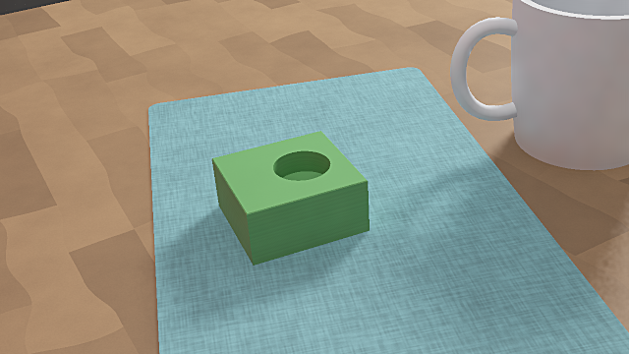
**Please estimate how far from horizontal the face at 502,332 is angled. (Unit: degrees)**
0

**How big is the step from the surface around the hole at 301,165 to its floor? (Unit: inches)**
0.6

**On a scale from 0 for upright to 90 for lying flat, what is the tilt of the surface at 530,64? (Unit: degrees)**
3

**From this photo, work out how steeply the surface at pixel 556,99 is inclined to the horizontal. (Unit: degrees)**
86

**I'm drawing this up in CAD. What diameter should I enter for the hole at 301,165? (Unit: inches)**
1.3

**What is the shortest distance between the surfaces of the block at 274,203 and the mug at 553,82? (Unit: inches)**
3.5

